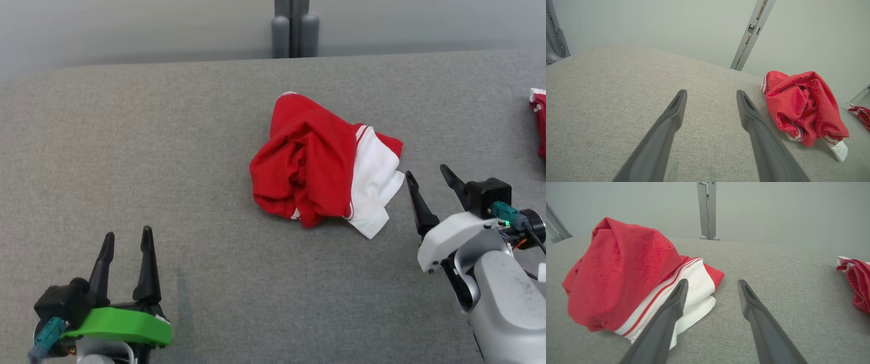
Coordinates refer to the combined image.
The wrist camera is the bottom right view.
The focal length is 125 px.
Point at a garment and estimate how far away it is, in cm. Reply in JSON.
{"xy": [622, 275], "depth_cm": 13.2}
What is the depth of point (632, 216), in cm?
65.6
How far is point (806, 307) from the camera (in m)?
0.179
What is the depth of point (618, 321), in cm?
12.3
